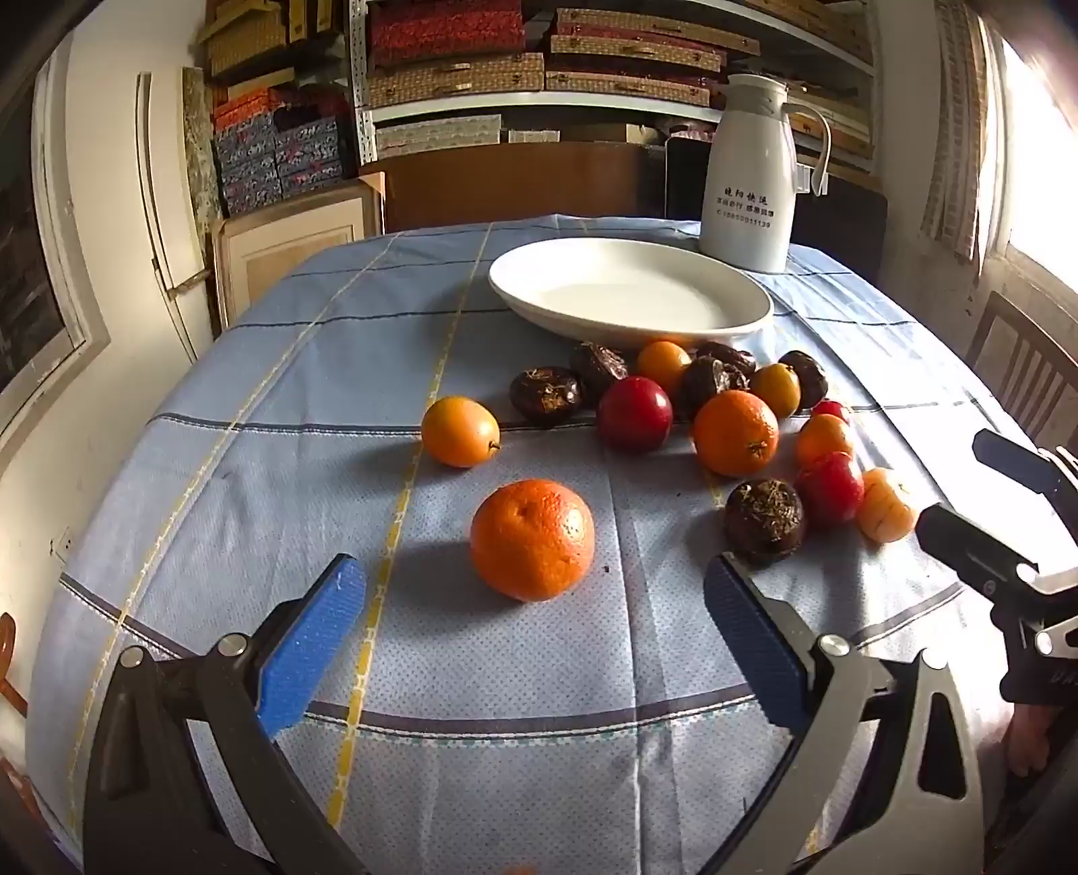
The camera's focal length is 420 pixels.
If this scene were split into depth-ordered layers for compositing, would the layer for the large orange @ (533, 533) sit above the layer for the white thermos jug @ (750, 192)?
Yes.
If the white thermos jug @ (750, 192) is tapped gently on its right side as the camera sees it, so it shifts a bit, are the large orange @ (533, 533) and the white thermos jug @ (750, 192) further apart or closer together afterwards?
Closer together.
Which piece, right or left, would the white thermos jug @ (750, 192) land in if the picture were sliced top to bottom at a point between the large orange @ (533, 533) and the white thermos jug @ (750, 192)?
Right.
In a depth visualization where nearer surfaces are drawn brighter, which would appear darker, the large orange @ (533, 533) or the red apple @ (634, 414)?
The red apple.
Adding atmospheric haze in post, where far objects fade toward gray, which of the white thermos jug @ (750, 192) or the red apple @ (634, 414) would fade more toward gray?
The white thermos jug.
